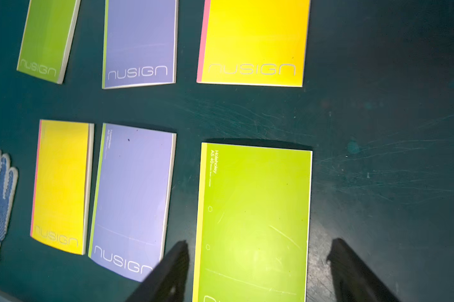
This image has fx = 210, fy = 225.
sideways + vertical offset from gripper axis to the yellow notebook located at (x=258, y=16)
0.2 cm right, 9.8 cm up.
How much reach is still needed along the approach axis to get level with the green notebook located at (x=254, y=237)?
Approximately 12.9 cm.
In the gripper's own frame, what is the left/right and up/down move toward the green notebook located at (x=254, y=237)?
0.1 cm left, 13.7 cm down.
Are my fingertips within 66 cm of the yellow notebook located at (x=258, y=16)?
Yep.
